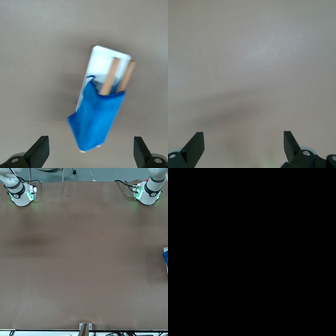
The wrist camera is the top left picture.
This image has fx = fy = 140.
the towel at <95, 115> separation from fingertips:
6.0 inches
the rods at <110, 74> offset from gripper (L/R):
right by 1.2 inches
